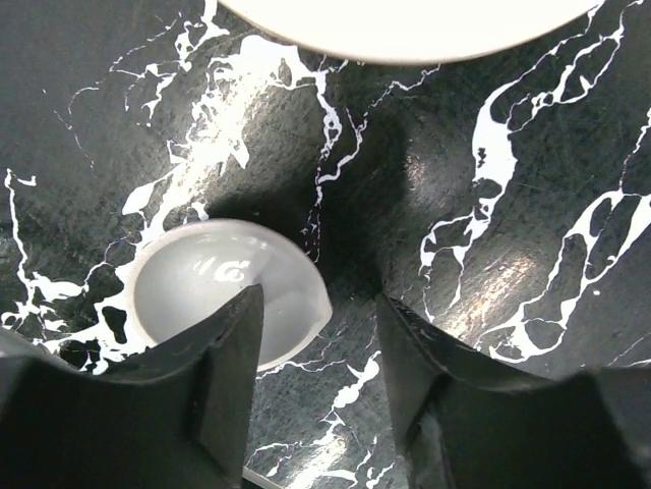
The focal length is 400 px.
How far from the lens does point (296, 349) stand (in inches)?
6.19

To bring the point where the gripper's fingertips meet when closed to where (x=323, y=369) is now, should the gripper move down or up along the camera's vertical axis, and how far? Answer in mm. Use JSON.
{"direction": "down", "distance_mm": 32}

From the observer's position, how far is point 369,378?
16.8 centimetres

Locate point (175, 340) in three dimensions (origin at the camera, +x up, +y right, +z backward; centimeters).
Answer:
(-2.2, -3.6, -9.3)

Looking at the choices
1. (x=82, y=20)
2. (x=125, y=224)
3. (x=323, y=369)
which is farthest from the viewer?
(x=323, y=369)

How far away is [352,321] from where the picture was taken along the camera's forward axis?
0.16m

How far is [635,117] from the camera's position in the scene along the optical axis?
0.13m

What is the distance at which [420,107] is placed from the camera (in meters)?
0.13

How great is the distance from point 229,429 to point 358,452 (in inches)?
4.30

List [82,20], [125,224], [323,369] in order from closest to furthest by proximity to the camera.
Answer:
[82,20], [125,224], [323,369]

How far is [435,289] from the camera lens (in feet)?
0.51

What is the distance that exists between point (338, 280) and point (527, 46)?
0.10 metres

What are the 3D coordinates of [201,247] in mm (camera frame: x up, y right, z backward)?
(0, -45, -144)

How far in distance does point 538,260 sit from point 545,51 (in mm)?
72

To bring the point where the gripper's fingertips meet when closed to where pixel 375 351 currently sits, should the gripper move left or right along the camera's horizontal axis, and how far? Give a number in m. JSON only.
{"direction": "right", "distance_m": 0.022}

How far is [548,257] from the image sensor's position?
0.15 m

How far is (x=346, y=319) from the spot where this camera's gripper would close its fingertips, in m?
0.02

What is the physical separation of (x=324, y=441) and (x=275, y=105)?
145mm

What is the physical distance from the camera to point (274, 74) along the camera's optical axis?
0.13 meters

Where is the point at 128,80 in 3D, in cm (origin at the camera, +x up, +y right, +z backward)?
(5.5, -6.6, -13.0)

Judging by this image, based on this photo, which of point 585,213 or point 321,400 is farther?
point 321,400

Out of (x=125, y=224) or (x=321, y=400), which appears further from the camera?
(x=321, y=400)

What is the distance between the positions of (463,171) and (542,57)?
42mm

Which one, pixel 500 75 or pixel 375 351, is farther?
pixel 375 351

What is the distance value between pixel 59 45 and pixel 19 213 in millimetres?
62

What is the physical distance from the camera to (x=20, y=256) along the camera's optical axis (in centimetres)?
15.2

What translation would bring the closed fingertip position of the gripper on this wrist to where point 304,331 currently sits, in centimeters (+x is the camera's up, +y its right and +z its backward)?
(-1.3, -0.7, -0.4)
